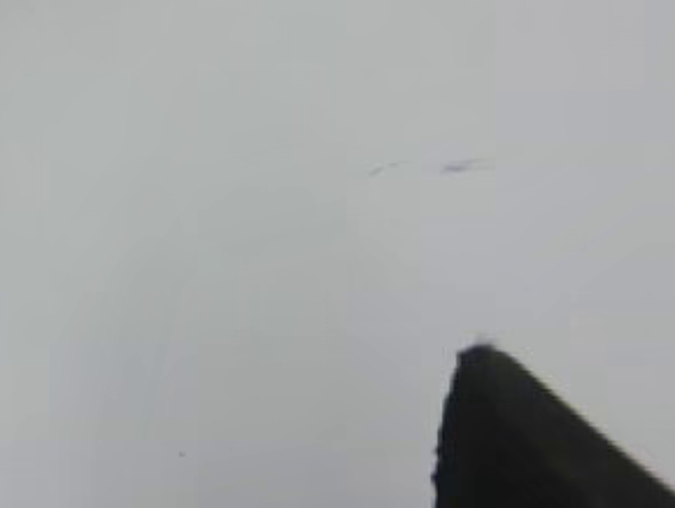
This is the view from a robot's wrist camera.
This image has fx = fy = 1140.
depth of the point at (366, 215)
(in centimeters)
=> 40.0 cm
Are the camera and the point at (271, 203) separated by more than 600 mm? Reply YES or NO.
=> NO
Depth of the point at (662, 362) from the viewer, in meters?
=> 0.390 m
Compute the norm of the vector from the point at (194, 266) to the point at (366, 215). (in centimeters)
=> 6.4 cm
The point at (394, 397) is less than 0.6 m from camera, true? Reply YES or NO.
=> YES
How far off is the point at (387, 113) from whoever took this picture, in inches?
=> 16.7 in
